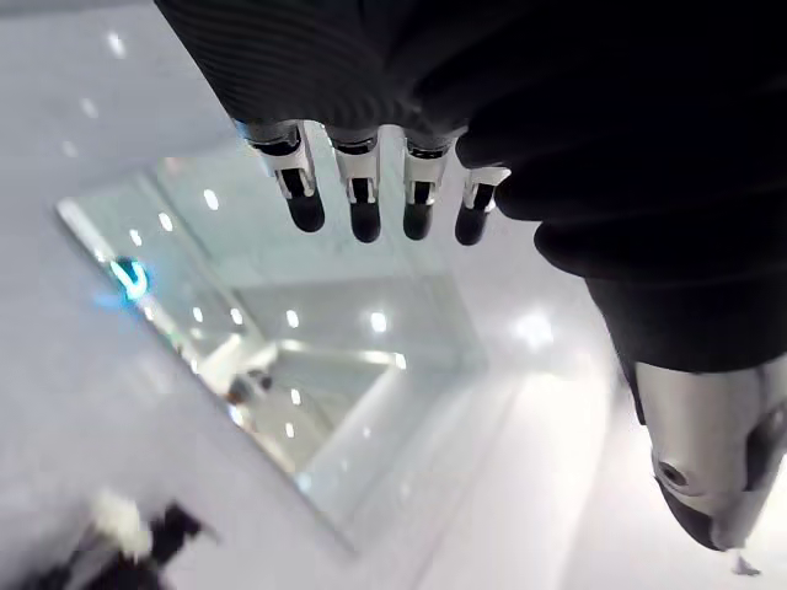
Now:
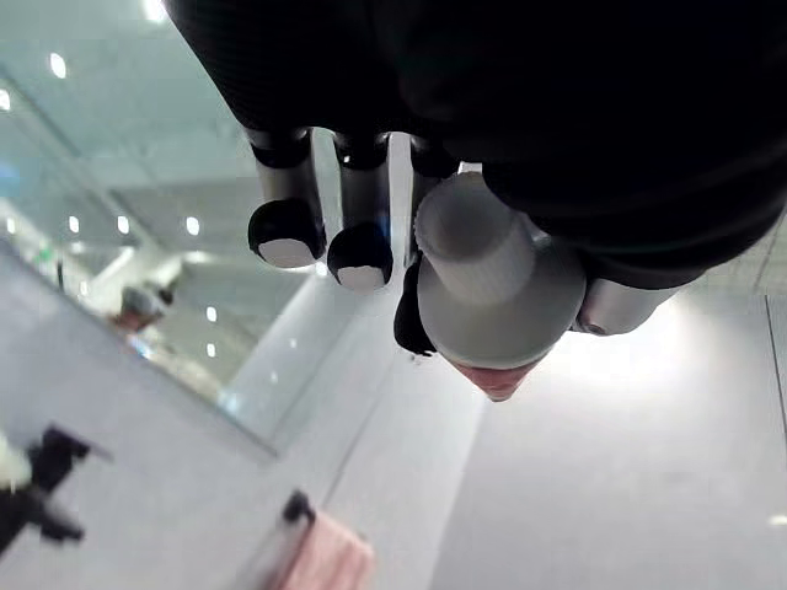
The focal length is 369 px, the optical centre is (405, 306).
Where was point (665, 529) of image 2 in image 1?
out of view
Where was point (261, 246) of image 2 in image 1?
moved
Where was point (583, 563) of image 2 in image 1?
out of view
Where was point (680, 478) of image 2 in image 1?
out of view
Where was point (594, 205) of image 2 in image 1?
on the gripper
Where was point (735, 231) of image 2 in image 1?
on the gripper
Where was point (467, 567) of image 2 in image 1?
out of view
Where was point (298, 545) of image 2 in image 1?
out of view
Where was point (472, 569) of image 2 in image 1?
out of view
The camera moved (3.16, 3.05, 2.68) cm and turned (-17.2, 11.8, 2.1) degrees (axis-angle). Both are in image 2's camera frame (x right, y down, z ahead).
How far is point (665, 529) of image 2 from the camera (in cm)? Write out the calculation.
Match in image 1: out of view, so can't triangulate
Depth ≈ 107.2 cm
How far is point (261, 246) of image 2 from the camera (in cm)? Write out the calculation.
Match in image 1: it moved, so can't triangulate
Depth ≈ 12.3 cm
